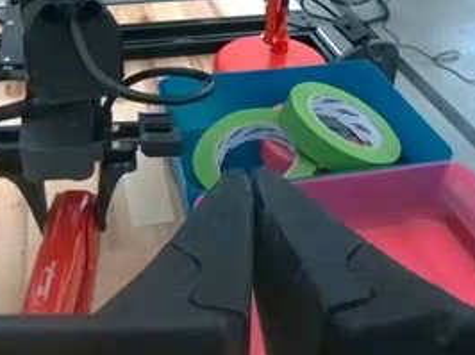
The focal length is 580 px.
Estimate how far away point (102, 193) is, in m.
0.47
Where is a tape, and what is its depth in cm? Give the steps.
Location: (341, 134)
Edges: (284, 105), (394, 160)
Size in the image = sqrt((394 - 284)^2 + (160 - 105)^2) = 123 px
Actual size ≈ 11.6 cm
Distance from the camera = focal length * actual size / size in the image = 580 * 11.6 / 123 = 54.7 cm
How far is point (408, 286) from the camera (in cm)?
6.4
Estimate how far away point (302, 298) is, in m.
0.07
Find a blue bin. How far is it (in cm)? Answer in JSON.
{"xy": [247, 90], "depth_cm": 64.4}
